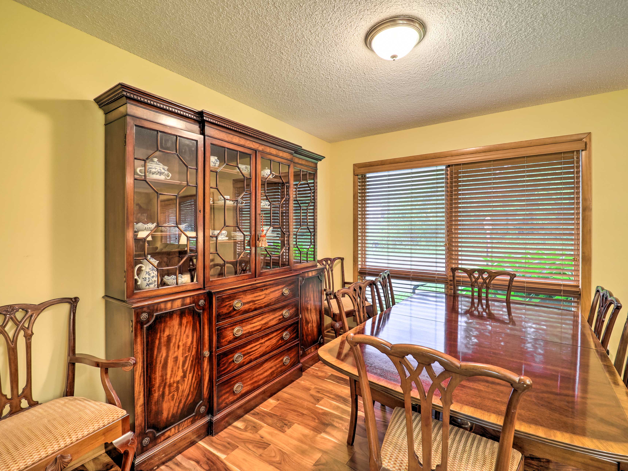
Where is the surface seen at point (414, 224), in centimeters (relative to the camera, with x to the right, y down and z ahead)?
(122, -14, 351)

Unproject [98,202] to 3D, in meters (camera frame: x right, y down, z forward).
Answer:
(-1.33, -0.21, 1.89)

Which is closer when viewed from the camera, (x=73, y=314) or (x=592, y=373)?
(x=592, y=373)

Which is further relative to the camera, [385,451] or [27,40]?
[27,40]

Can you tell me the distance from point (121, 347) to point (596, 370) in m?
2.44

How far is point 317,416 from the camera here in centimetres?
220

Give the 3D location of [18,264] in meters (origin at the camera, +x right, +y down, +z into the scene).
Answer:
(-1.58, 0.15, 1.65)

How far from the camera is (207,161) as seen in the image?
2090 millimetres

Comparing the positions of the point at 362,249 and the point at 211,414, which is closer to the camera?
the point at 211,414

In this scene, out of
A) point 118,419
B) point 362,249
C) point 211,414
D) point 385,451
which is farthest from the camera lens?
point 362,249

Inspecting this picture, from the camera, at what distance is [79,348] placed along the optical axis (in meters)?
1.83

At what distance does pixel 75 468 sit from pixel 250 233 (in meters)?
1.67

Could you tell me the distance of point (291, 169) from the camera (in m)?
2.84

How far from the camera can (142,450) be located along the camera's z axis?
1731 millimetres

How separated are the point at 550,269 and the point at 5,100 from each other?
13.7ft

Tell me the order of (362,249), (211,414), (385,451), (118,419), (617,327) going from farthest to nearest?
(362,249)
(617,327)
(211,414)
(118,419)
(385,451)

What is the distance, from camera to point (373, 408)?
115 centimetres

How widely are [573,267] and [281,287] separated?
2.72 m

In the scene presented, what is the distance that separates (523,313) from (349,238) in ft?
7.15

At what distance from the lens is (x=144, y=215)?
5.96ft

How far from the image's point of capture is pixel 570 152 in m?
2.66

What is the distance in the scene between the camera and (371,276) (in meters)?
3.84

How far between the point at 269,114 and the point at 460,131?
81.4 inches
